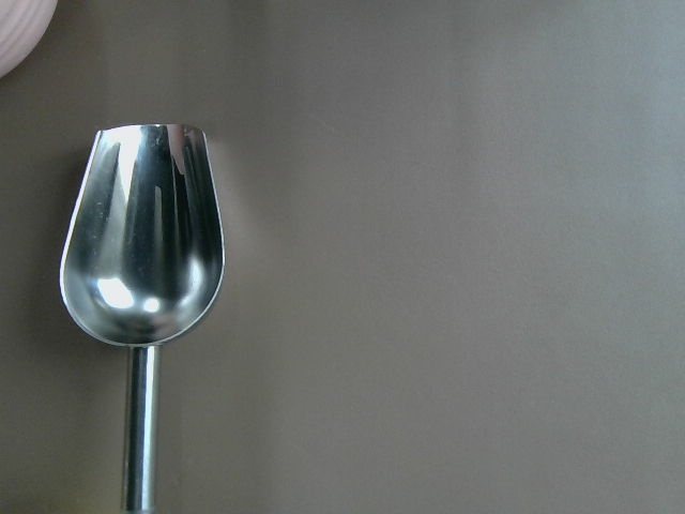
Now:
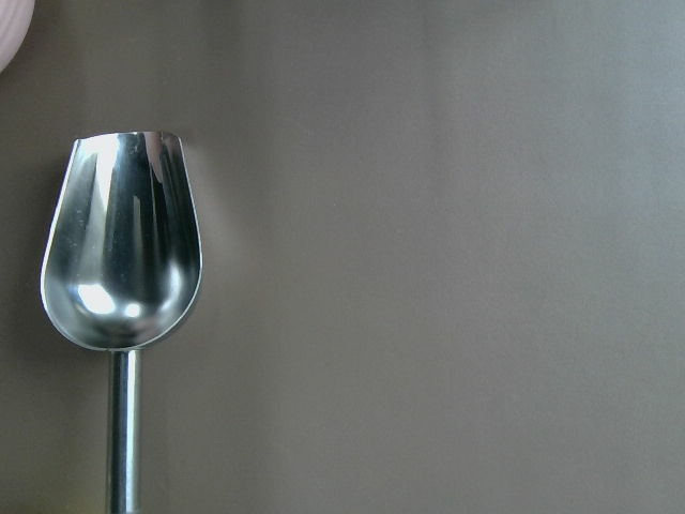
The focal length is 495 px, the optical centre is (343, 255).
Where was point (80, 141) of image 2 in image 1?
[103, 132]
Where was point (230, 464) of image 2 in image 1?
[244, 463]
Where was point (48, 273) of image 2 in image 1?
[67, 265]
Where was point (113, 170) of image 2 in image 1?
[135, 162]
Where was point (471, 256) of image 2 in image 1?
[493, 260]
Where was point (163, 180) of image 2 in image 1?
[185, 173]
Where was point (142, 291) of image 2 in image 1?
[162, 286]
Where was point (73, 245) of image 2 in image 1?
[92, 237]
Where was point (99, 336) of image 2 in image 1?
[117, 331]
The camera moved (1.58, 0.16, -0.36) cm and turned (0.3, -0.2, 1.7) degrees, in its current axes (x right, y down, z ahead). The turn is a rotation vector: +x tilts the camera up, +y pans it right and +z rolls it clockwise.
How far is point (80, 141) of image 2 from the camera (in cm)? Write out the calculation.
Match in image 1: (103, 132)
Lens distortion: small
With the camera's turn undone = (103, 132) rotated by (-0.3, 0.2, -1.7) degrees = (102, 142)
Shift in x = 102 − 80 = 22 px
Pixels from centre = 102 − 343 = -241 px
Depth = (focal length × move right − pixels from centre × move ahead) ÷ shift = (495 × 1.58 − (-241) × (-0.36)) ÷ 22 = (782.1 − 86.76) ÷ 22 = 695.34 ÷ 22 = 31.6 cm
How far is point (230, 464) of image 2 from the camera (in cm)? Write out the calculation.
Match in image 1: (244, 463)
Lens distortion: small
With the camera's turn undone = (244, 463) rotated by (-0.3, 0.2, -1.7) degrees = (252, 469)
Shift in x = 252 − 230 = 22 px
Pixels from centre = 252 − 343 = -91 px
Depth = (focal length × move right − pixels from centre × move ahead) ÷ shift = (495 × 1.58 − (-91) × (-0.36)) ÷ 22 = (782.1 − 32.76) ÷ 22 = 749.34 ÷ 22 = 34.1 cm
